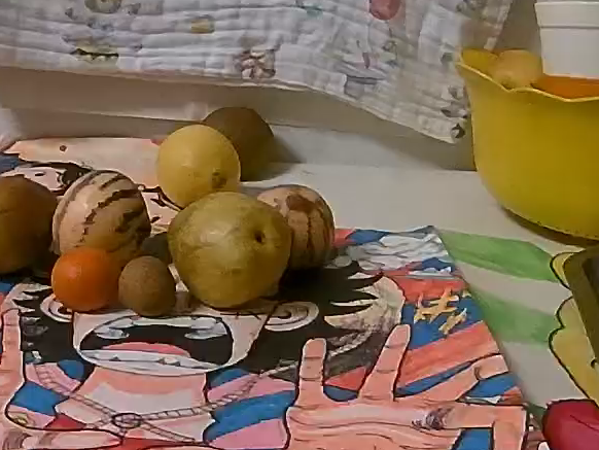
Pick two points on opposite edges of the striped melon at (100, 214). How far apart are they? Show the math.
True size ≈ 4.8 cm
Edges: (57, 208), (149, 221)
Size in the image = √((149 - 57)² + (221 - 208)²) = 93 px
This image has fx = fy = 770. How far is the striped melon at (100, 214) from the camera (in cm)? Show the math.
Distance from the camera = focal length × true size / size in the image = 770 × 4.8 / 93 = 39.7 cm
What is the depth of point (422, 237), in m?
0.445
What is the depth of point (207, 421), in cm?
27.9
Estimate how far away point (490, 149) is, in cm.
46.4
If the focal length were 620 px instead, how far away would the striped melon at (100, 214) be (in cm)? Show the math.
Distance from the camera = focal length × true size / size in the image = 620 × 4.8 / 93 = 32.0 cm
